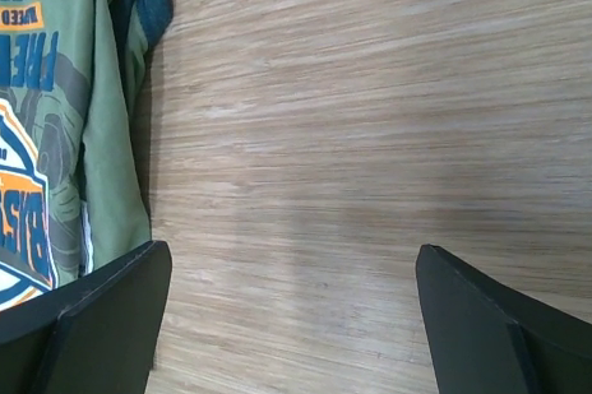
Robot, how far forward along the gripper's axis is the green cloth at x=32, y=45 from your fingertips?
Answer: around 0.129 m
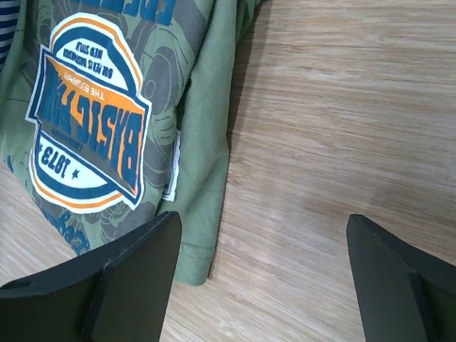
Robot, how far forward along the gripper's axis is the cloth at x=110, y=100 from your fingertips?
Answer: around 0.095 m
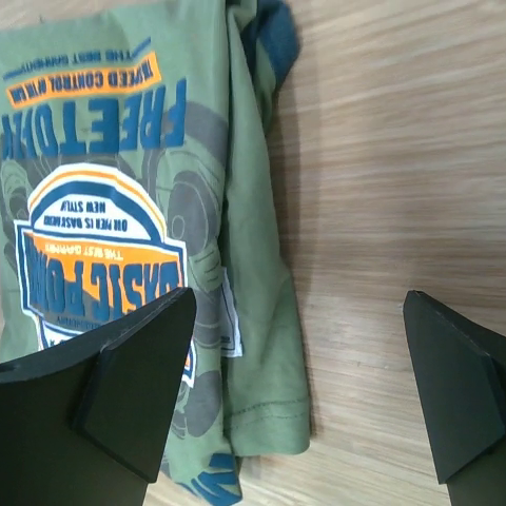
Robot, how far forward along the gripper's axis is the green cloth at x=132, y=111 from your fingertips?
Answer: around 0.091 m
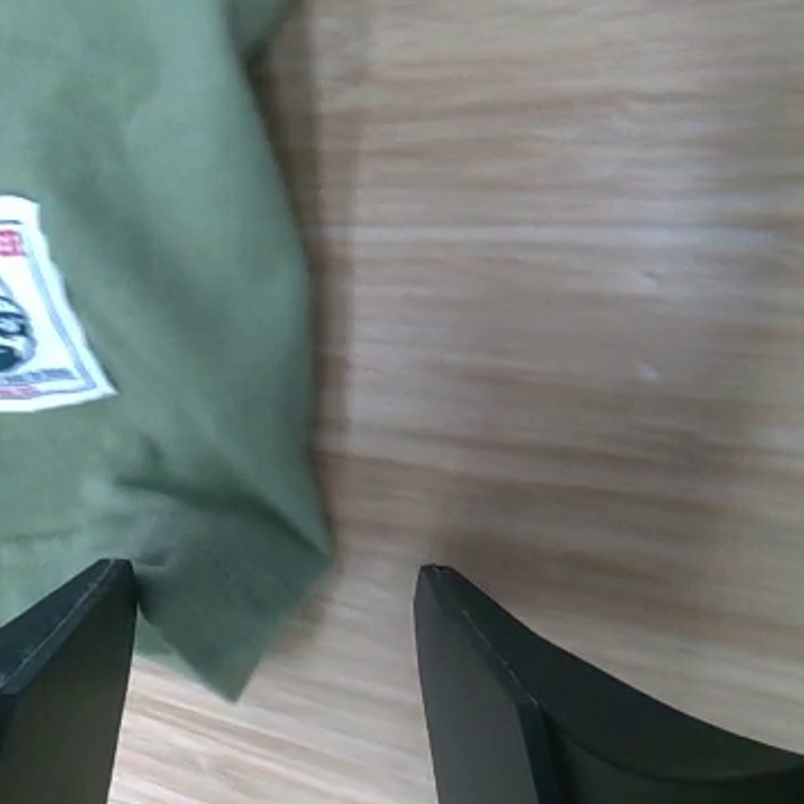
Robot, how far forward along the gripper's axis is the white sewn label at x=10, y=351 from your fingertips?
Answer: around 0.042 m
